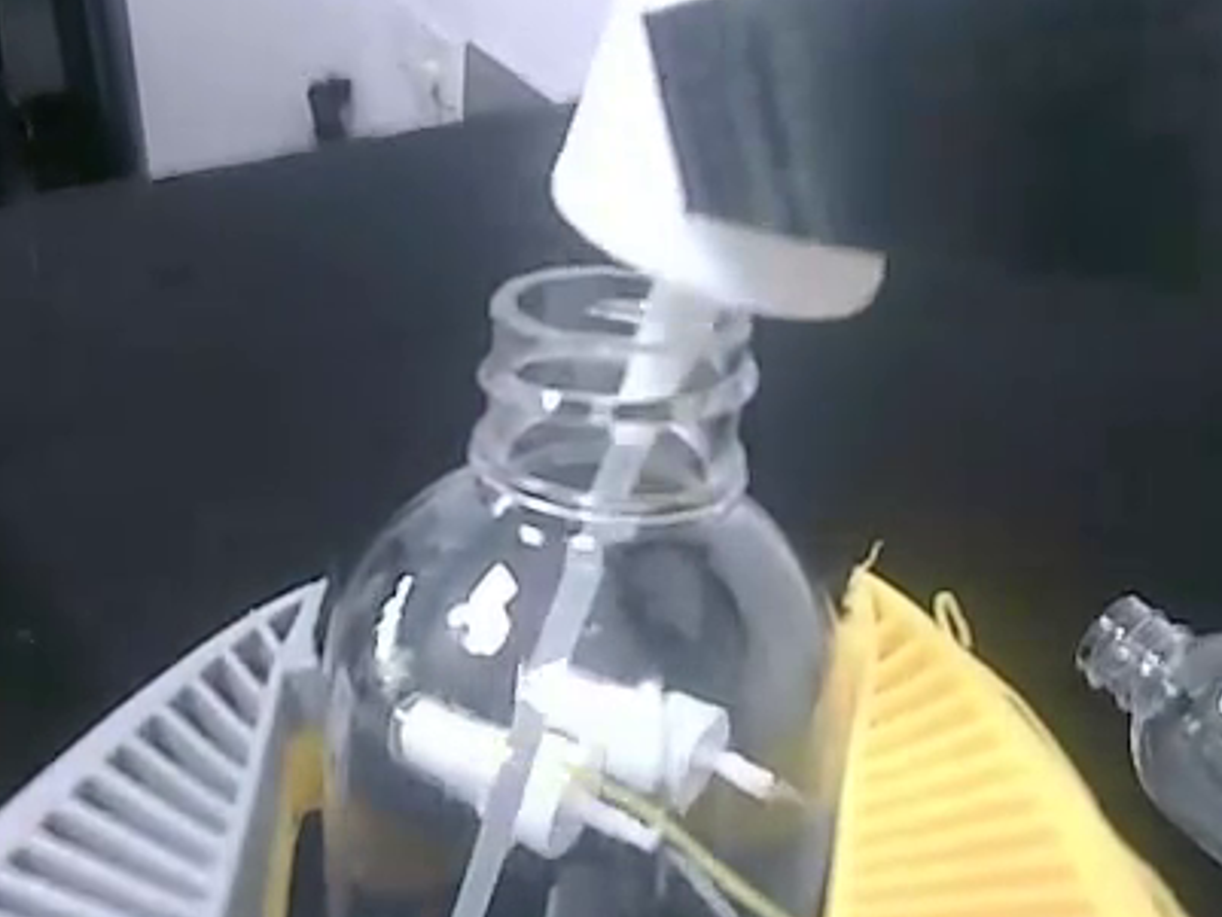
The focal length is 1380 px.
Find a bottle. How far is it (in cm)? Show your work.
Pixel: (589, 580)
Opposite edges: (326, 707), (813, 714)
Apparent size = √((813 − 326)² + (714 − 707)²) = 487 px
True size ≈ 3.8 cm
Depth = focal length × true size / apparent size = 1380 × 3.8 / 487 = 10.8 cm
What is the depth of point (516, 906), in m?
0.102
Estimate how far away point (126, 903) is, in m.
0.088
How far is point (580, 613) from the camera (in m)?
0.102
